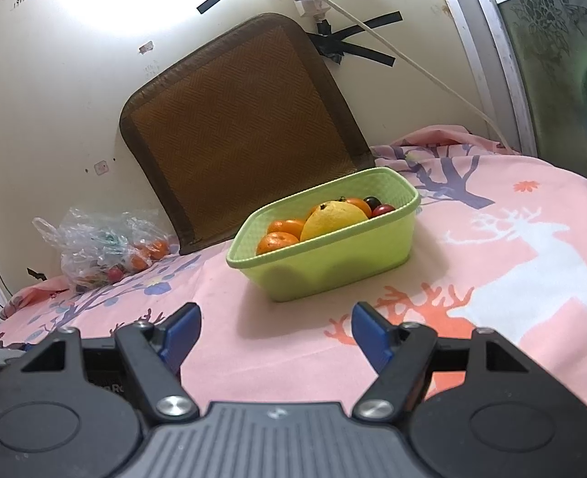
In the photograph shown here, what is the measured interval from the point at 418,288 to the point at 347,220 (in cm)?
8.0

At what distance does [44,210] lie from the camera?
2.143ft

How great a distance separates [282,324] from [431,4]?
0.60 metres

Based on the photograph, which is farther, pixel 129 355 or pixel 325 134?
pixel 325 134

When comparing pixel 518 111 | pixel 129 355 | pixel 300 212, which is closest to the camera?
pixel 129 355

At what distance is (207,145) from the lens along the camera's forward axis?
573 millimetres

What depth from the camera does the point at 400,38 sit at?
510 millimetres

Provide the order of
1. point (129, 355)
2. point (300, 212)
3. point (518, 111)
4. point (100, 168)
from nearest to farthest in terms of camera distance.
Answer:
point (129, 355) < point (300, 212) < point (518, 111) < point (100, 168)

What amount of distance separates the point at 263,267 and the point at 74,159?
589 millimetres

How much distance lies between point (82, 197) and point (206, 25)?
1.462 feet

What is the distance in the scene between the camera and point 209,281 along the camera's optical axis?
0.40m

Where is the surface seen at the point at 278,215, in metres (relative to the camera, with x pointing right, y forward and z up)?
(-0.018, 0.419, 0.029)

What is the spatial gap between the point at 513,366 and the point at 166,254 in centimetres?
62.5

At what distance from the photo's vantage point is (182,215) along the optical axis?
62.9cm

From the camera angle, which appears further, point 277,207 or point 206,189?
point 206,189

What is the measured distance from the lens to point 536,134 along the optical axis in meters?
0.47

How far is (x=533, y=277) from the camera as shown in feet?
0.62

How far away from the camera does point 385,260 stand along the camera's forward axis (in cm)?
27.1

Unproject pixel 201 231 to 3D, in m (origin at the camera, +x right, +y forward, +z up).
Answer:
(-0.174, 0.631, 0.015)

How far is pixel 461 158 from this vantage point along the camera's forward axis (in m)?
0.42

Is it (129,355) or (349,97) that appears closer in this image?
(129,355)

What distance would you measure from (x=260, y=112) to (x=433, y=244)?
0.39 metres

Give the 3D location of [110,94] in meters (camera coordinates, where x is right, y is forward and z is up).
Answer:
(-0.356, 0.556, 0.283)
